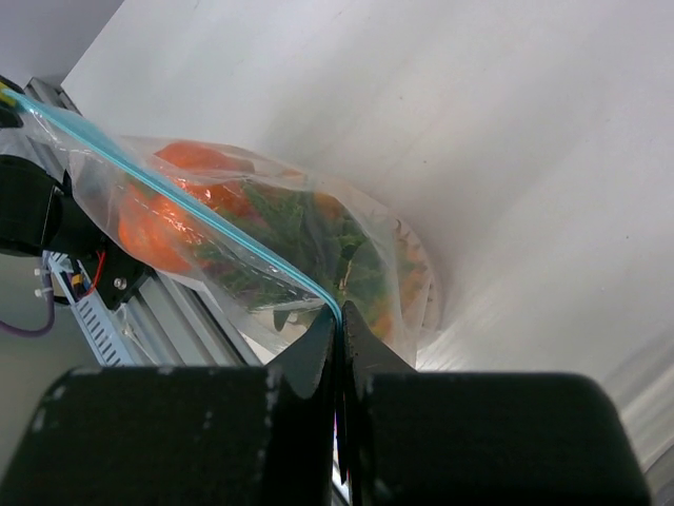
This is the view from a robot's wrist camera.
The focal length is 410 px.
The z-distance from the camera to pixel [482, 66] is 34 centimetres.
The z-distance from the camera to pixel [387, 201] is 36 centimetres.
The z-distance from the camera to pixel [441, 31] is 36 centimetres.
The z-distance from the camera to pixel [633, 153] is 29 centimetres.
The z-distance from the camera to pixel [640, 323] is 28 centimetres.
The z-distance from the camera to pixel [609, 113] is 30 centimetres.
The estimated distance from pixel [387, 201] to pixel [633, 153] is 19 centimetres.
